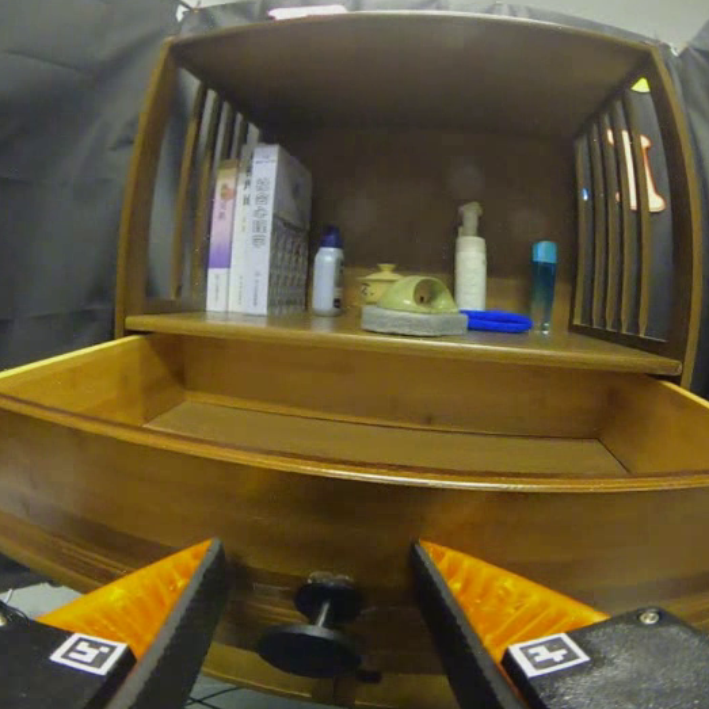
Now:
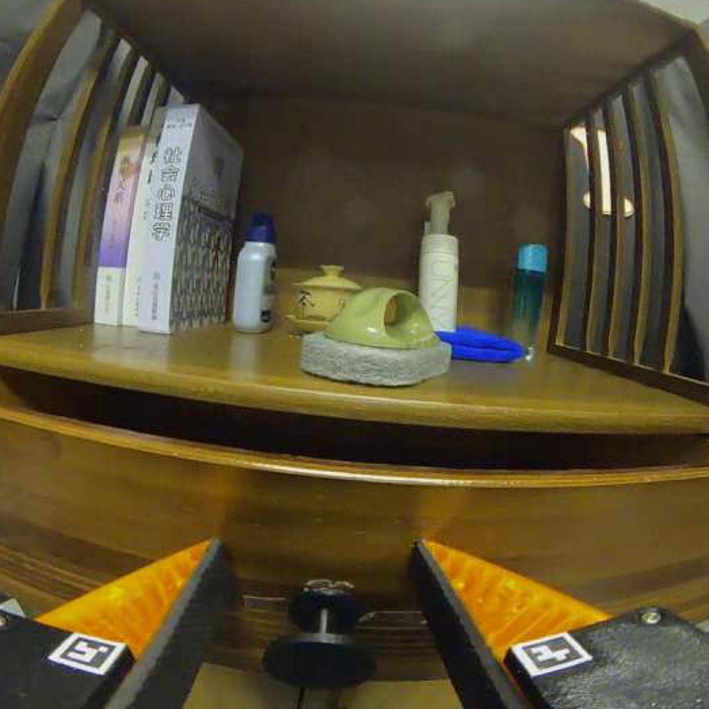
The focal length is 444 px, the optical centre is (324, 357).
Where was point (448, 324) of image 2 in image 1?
[477, 306]
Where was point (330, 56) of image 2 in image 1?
[373, 97]
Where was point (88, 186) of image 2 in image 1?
[199, 207]
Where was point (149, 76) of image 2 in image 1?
[232, 117]
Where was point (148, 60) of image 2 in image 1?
[230, 104]
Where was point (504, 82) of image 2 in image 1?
[514, 108]
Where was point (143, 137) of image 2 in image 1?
[235, 169]
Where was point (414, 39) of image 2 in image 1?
[435, 82]
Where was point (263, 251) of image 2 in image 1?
[334, 254]
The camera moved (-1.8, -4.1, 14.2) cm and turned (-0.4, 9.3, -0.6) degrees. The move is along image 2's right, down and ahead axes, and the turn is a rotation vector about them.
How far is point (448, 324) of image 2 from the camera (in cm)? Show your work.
In image 1: (477, 306)
Lens distortion: too large to triangulate
Estimated depth ≈ 46.1 cm
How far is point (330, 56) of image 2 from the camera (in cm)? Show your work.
In image 1: (373, 97)
Lens distortion: too large to triangulate
Estimated depth ≈ 39.0 cm
